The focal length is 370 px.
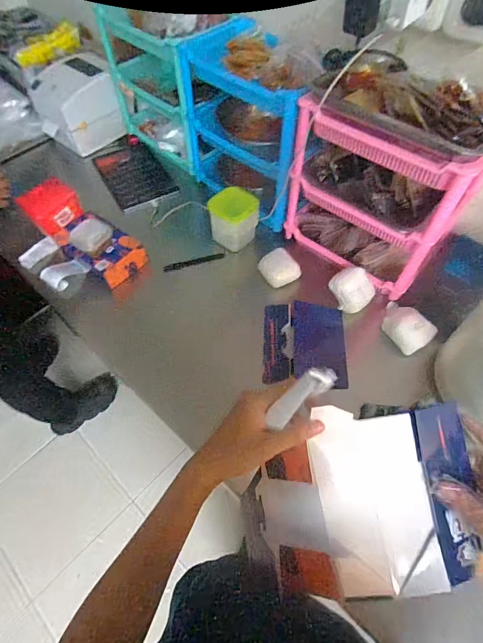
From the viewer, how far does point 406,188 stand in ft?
2.20

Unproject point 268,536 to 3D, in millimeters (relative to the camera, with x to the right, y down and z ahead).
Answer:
(30, 233, 395)

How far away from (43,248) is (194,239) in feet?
1.20

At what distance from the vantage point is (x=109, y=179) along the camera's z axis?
1.03m

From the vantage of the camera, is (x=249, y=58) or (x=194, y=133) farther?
(x=194, y=133)

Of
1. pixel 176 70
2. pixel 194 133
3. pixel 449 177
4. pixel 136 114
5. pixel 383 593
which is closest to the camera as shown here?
pixel 383 593

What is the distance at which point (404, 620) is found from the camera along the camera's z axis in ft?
1.73

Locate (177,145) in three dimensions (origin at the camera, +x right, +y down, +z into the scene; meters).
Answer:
(-0.171, -0.470, 0.976)

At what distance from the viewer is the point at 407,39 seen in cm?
62.3

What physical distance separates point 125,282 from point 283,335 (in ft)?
1.21

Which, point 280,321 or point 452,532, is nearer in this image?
point 452,532

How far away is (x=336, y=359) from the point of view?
71.0cm

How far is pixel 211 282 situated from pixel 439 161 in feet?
1.66

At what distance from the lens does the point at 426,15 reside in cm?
53.1

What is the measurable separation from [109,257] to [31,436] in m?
1.30

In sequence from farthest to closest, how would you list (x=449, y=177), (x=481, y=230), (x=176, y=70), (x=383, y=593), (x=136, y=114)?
(x=136, y=114) > (x=176, y=70) > (x=481, y=230) > (x=449, y=177) > (x=383, y=593)

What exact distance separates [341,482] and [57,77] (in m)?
1.18

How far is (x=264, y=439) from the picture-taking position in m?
0.36

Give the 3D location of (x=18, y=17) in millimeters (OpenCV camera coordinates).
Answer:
(-729, -993, 1191)

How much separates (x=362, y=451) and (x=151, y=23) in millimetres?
928

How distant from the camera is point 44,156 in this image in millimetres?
1036

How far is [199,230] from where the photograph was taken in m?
0.83
